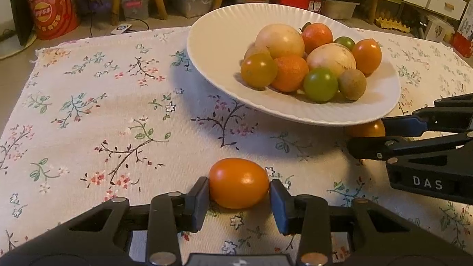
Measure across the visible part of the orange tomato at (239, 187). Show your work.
Real span ≈ 3.0 cm
Opposite edges: (239, 158), (239, 209)
Span in the image = 209 − 158 = 51 px
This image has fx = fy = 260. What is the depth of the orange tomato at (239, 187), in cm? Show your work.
Distance from the camera = focal length × real span / span in the image = 260 × 3.0 / 51 = 15.3 cm
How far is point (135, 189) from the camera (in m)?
0.159
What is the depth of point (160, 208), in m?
0.089
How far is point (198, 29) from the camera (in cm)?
23.4
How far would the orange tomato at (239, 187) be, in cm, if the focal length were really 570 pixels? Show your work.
Distance from the camera = focal length × real span / span in the image = 570 × 3.0 / 51 = 33.5 cm
